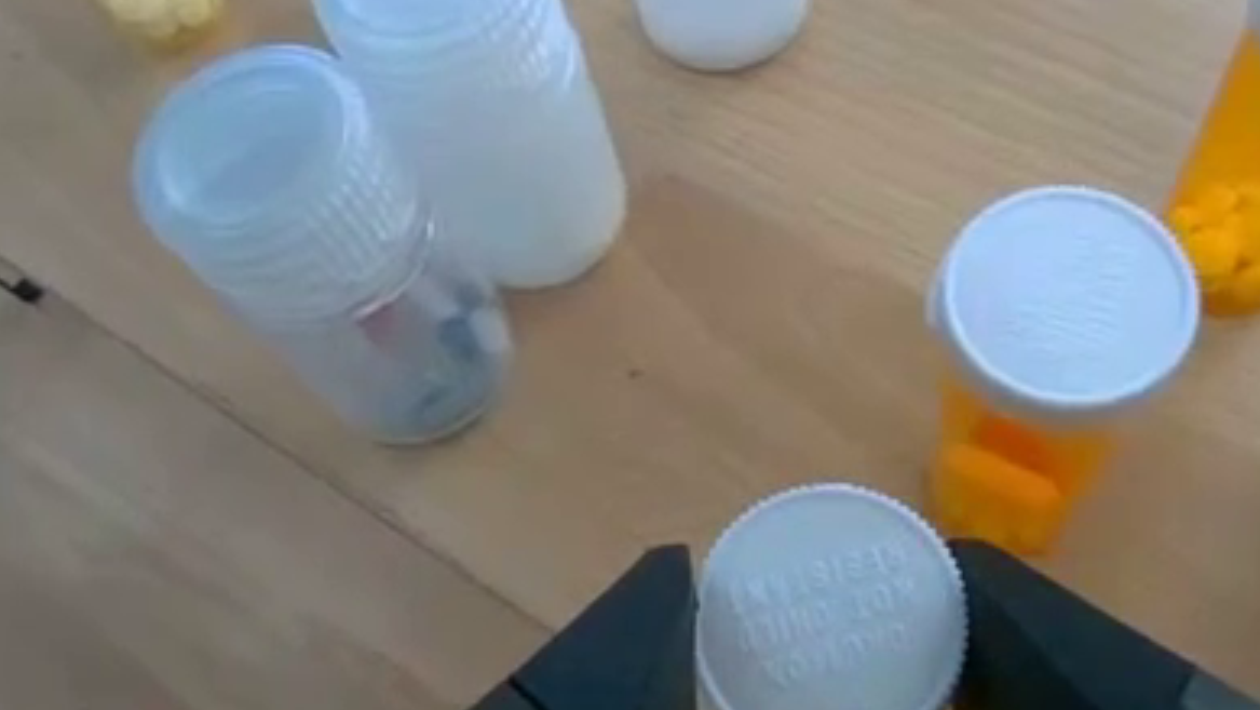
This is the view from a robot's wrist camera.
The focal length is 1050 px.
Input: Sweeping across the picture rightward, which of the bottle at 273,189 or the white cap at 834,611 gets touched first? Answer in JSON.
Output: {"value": "the bottle"}
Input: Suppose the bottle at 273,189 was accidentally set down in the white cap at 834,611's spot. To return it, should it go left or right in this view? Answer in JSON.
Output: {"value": "left"}
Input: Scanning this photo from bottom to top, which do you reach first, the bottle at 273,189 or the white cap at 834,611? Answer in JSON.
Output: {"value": "the white cap"}
